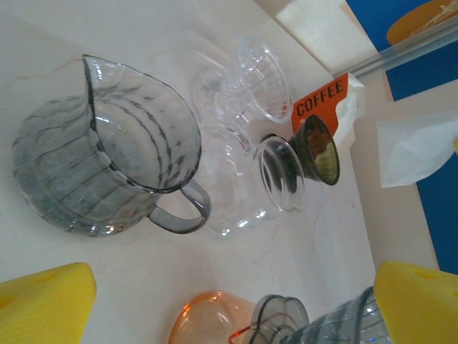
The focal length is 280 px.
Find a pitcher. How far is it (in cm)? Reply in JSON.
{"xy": [97, 155], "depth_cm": 14.6}
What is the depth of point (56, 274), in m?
0.082
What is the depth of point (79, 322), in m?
0.087
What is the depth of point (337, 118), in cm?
45.7
